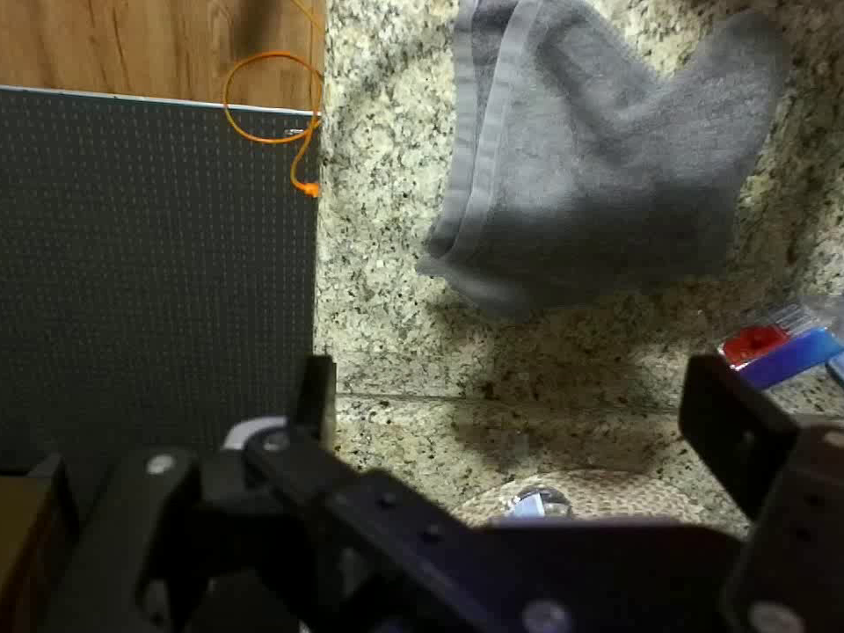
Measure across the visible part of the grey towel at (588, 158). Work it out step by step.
Physical span ~ 28.6 cm
Endpoints: (454, 139), (743, 182)
Span in the image = sqrt((743 - 454)**2 + (182 - 139)**2) = 292 px
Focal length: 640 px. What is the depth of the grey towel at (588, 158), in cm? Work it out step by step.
Distance from the camera = focal length * physical span / span in the image = 640 * 28.6 / 292 = 62.7 cm
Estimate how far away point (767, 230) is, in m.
0.684
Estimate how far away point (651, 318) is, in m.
0.742
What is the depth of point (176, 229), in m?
1.549
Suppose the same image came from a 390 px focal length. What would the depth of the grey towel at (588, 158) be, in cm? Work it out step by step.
Distance from the camera = focal length * physical span / span in the image = 390 * 28.6 / 292 = 38.2 cm
